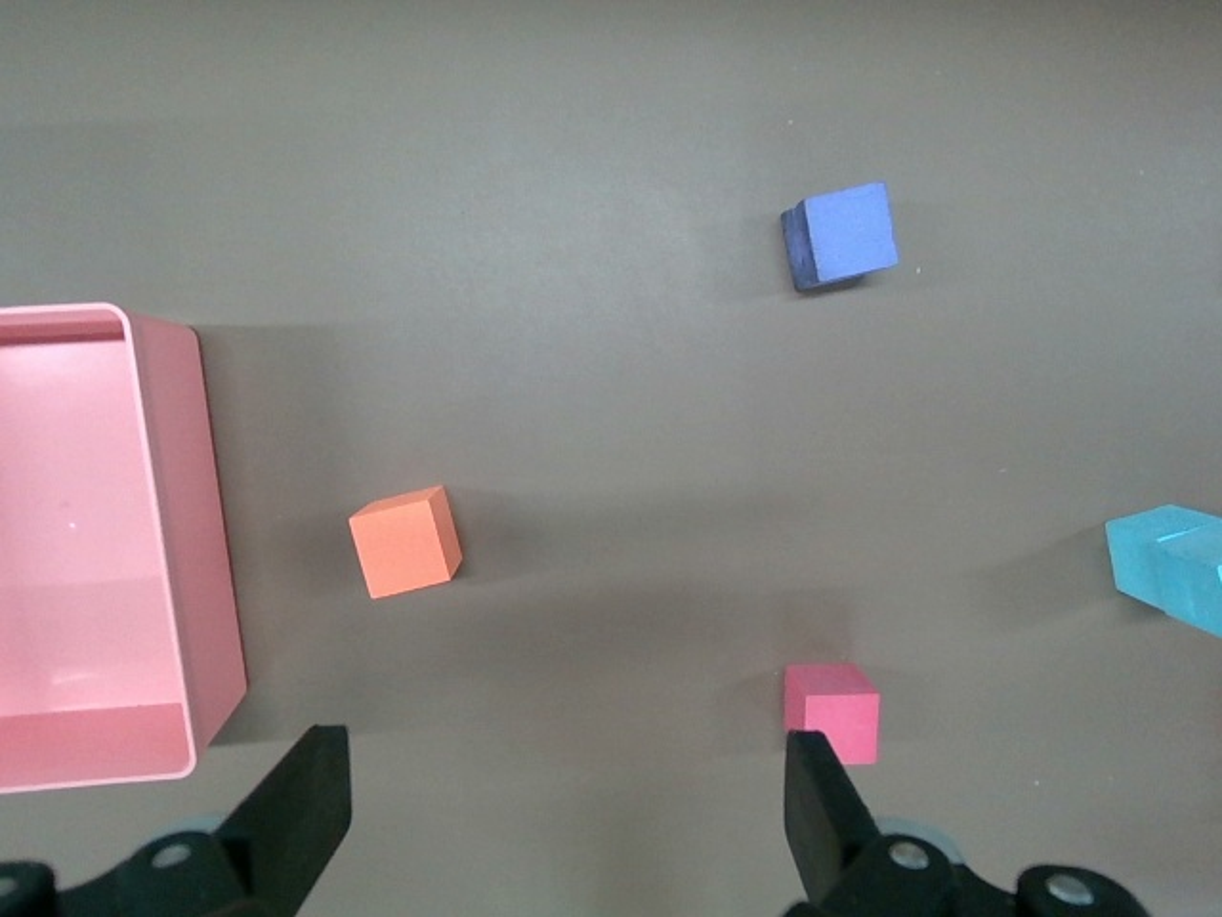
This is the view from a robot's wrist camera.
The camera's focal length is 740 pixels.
**check: width of the block seen at (x=405, y=535) < 5 inches?**
Yes

**Can I get the width of the small sky-blue foam cube seen at (x=837, y=234)? Roughly is fine. Use a full sentence.**
From the image, the width of the small sky-blue foam cube seen at (x=837, y=234) is estimated at 3 inches.

**Where along the depth axis is the pink bin, counting from the camera? Roughly is fine. Use a full sentence.**
In camera coordinates, the pink bin has a depth of 23 inches.

